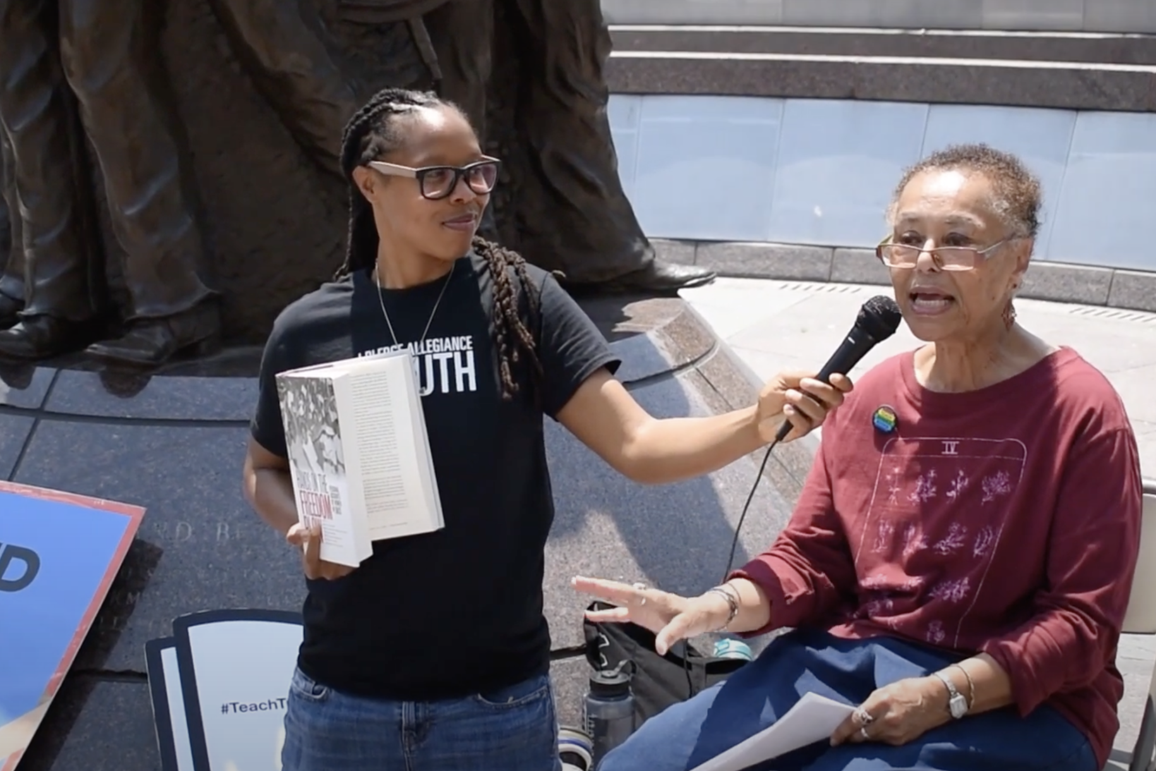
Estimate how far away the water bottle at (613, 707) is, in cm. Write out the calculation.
Edges: (593, 671), (599, 763)
True size ≈ 18.1 cm
Size in the image = √((599 − 593)² + (763 − 671)²) = 92 px
Focal length ≈ 1520 px
Depth = focal length × true size ÷ size in the image = 1520 × 18.1 ÷ 92 = 299.0 cm
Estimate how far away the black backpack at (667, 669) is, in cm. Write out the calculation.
Edges: (588, 660), (748, 660)
True size ≈ 31.2 cm
Size in the image = 748 − 588 = 160 px
Depth = focal length × true size ÷ size in the image = 1520 × 31.2 ÷ 160 = 296.4 cm
